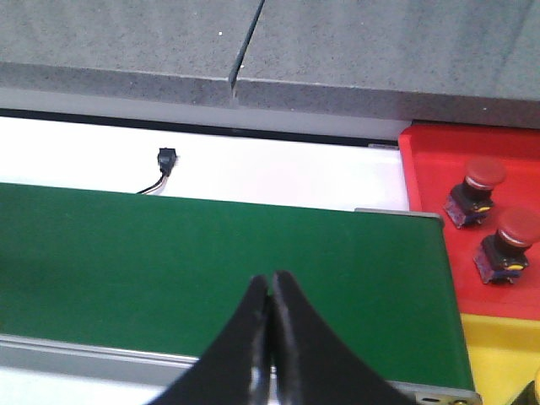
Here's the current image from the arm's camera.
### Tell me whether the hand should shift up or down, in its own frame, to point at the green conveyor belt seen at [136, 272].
down

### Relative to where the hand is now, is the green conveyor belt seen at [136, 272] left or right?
left

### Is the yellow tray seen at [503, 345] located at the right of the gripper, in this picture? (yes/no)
yes

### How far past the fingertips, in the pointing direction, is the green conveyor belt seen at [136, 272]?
19.9 centimeters

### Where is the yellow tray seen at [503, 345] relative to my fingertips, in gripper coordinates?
right: 19.7 centimeters, down: 17.7 centimeters, forward: 19.4 centimeters

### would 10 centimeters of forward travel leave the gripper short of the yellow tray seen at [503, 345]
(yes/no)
yes

